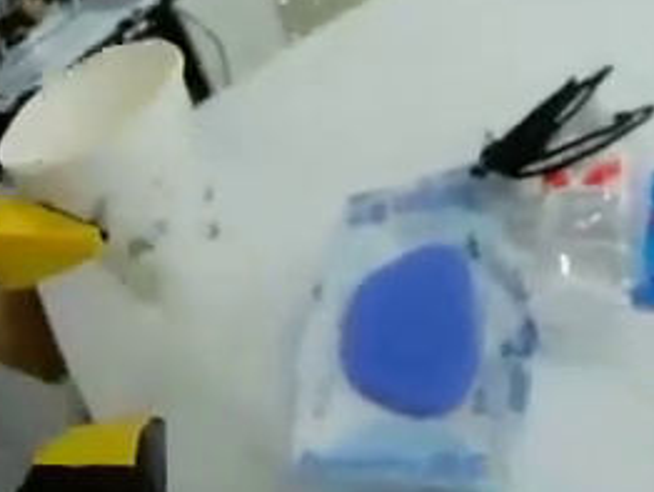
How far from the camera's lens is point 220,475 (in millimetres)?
268

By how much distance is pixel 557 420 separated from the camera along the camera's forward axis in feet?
0.729

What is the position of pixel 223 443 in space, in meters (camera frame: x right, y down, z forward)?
(-0.061, 0.112, 0.284)

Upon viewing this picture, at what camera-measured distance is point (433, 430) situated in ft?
0.783

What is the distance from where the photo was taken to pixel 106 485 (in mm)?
85

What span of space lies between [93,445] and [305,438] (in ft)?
0.554

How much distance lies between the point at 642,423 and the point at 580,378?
40mm

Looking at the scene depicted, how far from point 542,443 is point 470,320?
0.079m

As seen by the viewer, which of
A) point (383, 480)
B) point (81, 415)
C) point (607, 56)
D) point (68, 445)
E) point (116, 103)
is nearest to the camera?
point (68, 445)

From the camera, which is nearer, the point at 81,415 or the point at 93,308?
the point at 81,415

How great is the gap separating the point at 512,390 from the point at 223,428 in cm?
16.2

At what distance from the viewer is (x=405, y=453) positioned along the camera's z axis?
0.233 m

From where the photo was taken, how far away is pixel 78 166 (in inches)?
5.71

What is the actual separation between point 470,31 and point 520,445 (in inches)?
18.54

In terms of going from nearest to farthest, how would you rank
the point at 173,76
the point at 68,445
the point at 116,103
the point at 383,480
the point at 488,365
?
the point at 68,445 → the point at 173,76 → the point at 116,103 → the point at 383,480 → the point at 488,365

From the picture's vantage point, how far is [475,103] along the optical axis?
17.07 inches

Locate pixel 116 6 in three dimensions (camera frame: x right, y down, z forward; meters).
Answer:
(-0.316, -0.331, 0.664)

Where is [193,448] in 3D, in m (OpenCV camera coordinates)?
(-0.080, 0.118, 0.287)

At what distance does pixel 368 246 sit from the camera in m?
0.340

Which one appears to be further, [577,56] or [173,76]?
[577,56]

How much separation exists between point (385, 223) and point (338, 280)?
5.1 cm

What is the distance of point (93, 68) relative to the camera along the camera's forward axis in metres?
0.180

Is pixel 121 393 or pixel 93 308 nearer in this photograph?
pixel 121 393
